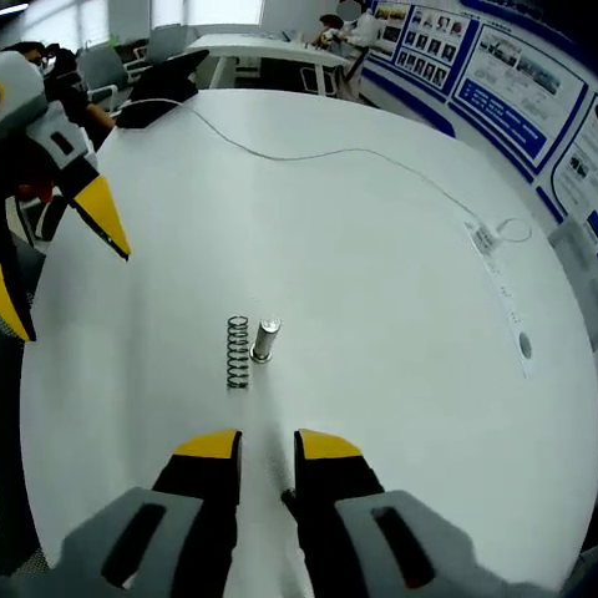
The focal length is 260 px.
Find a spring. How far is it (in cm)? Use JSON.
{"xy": [237, 368], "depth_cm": 18.6}
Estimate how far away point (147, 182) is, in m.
0.270
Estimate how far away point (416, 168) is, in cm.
37.8
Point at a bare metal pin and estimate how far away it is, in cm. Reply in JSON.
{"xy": [268, 327], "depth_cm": 14.2}
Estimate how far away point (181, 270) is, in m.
0.218
